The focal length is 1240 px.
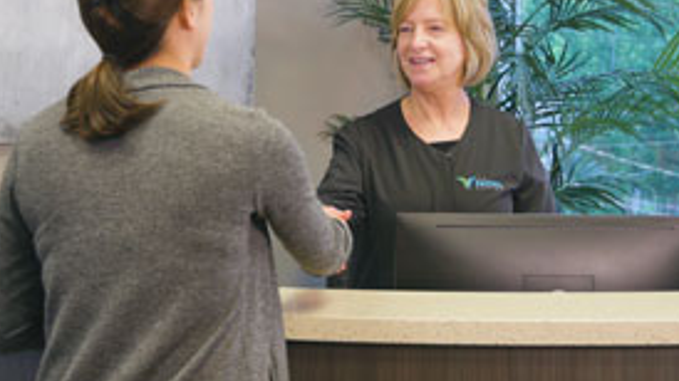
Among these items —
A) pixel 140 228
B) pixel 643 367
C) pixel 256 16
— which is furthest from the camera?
pixel 256 16

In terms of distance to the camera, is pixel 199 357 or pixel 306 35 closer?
pixel 199 357

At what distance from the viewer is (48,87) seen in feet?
11.4

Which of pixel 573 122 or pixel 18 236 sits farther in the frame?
pixel 573 122

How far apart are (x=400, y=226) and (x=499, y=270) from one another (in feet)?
0.58

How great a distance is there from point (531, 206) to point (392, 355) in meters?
1.14

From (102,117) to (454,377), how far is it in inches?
25.9

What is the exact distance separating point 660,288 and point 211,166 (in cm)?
98

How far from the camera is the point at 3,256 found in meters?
1.57

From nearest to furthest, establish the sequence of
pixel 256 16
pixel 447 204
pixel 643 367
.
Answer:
pixel 643 367 < pixel 447 204 < pixel 256 16

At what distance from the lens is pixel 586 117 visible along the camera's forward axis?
14.1ft

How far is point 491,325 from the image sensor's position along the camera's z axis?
1739mm

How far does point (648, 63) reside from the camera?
463 centimetres

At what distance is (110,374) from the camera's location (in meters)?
1.46

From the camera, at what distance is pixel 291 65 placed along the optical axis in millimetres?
4356

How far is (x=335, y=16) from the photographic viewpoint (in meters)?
4.48

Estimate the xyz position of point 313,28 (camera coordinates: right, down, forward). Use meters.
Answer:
(-0.09, -0.58, 4.43)

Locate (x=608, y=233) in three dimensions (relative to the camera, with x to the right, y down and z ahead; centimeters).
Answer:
(44, 7, 207)

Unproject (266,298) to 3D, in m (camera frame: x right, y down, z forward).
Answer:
(-0.09, 0.13, 1.55)

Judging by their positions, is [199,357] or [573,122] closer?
[199,357]

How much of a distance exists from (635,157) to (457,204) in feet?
7.28

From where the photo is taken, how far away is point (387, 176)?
8.96ft

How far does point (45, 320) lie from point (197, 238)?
0.86 ft
